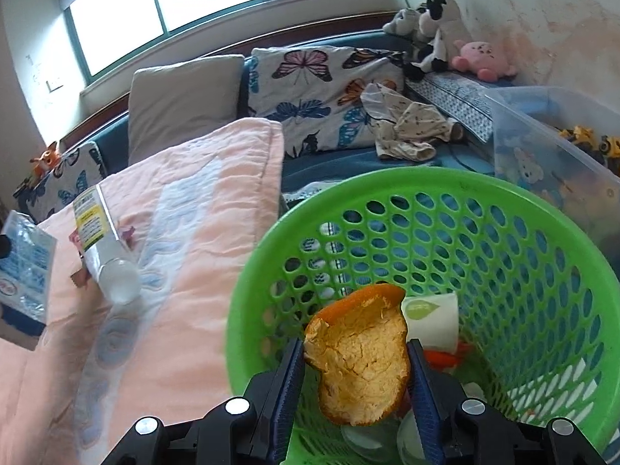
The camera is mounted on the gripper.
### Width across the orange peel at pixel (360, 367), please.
3.7 cm

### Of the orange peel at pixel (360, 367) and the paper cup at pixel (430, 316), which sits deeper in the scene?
the paper cup

